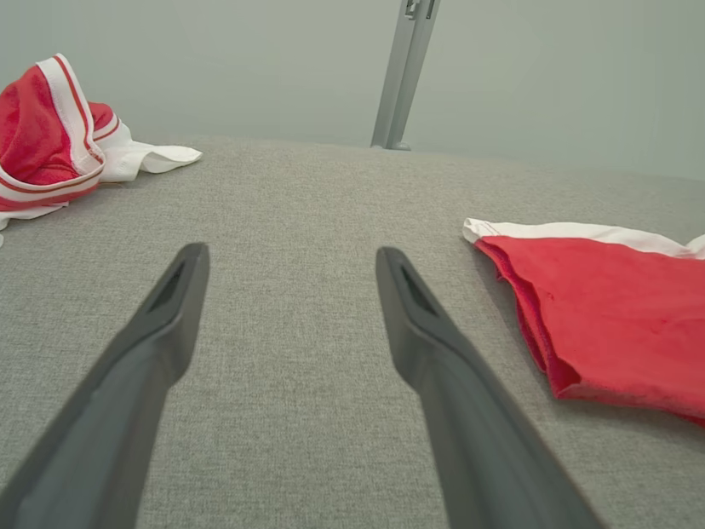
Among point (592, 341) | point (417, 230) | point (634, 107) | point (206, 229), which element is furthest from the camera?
point (634, 107)

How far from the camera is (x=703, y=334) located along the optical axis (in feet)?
0.86

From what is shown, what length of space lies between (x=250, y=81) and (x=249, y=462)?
2.089 ft

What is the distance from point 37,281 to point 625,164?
107.4 centimetres

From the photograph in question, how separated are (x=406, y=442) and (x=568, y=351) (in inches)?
3.91

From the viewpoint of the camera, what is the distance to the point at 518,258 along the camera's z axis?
28.5 centimetres

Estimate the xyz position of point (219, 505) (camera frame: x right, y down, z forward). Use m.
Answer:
(-0.053, 0.096, 0.164)

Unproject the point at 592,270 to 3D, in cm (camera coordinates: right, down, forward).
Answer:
(14.9, 0.3, 29.2)

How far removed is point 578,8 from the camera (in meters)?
0.72

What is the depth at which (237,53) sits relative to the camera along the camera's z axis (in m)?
0.63

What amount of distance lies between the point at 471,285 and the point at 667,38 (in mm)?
807

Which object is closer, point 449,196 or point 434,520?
point 434,520

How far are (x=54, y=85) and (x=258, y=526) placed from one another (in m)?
0.30

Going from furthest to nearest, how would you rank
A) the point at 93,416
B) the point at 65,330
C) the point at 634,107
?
the point at 634,107 → the point at 65,330 → the point at 93,416

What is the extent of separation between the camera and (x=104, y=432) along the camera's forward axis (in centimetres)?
5.9

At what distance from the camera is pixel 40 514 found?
48mm

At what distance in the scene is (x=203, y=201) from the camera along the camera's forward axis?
30.6 centimetres

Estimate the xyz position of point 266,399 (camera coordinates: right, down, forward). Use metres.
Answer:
(-0.041, 0.064, 0.198)

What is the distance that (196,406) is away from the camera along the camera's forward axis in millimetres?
187

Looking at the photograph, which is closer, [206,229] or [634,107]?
[206,229]

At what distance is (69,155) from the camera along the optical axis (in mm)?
266

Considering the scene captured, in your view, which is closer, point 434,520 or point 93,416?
point 93,416

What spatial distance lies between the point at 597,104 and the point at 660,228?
0.54 m
